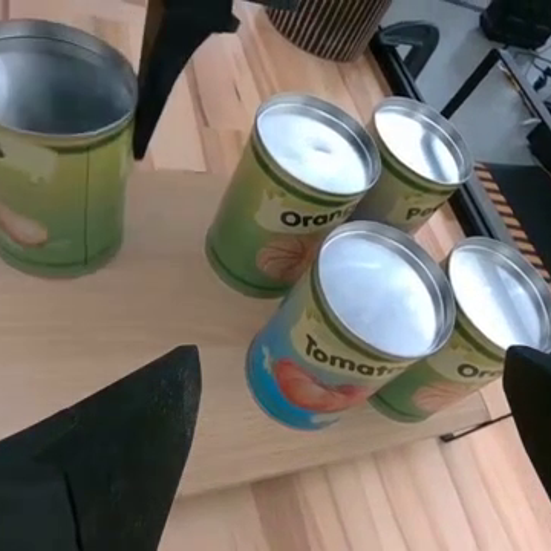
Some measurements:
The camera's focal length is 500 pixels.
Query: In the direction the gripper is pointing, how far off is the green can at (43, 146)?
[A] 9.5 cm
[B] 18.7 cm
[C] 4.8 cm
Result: [A] 9.5 cm
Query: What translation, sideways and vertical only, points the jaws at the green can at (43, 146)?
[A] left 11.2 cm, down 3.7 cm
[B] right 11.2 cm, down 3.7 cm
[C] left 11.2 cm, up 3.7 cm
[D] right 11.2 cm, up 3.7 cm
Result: [C] left 11.2 cm, up 3.7 cm
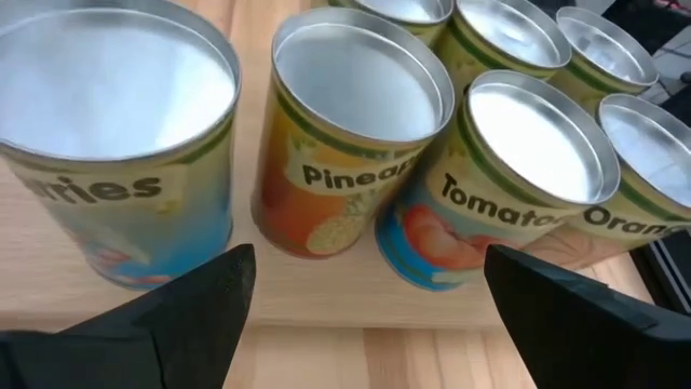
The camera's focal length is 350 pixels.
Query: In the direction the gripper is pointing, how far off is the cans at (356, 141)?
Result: 0.8 cm.
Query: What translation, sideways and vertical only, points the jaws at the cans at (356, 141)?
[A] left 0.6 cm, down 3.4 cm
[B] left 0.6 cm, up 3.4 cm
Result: [B] left 0.6 cm, up 3.4 cm
